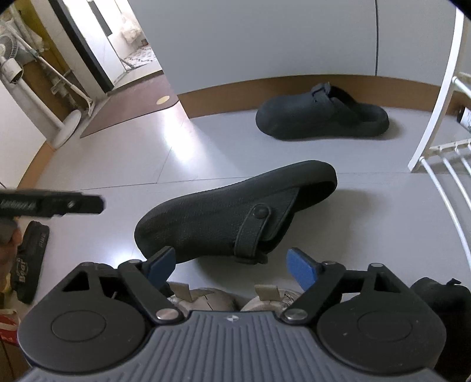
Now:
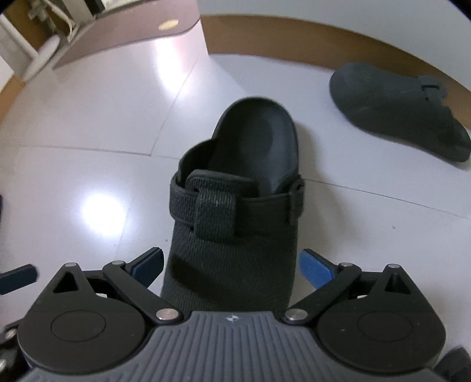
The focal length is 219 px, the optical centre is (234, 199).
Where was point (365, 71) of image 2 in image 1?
[272, 102]
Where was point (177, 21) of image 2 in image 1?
[168, 97]
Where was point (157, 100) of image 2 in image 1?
[160, 152]
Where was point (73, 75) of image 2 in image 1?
[100, 142]
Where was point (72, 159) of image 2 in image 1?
[110, 192]
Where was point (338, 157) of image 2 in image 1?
[263, 159]
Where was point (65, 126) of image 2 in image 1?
[101, 175]
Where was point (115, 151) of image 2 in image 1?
[138, 183]
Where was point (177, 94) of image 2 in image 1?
[171, 147]
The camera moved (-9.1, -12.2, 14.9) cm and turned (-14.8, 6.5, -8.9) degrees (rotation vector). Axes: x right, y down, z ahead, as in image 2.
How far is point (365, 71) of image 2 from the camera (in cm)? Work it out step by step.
In image 1: (272, 102)
Lens distortion: too large to triangulate
Depth by eye ≈ 20.1 cm
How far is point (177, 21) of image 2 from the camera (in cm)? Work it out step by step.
In image 1: (168, 97)
Lens distortion: too large to triangulate
Depth by eye ≈ 39.4 cm
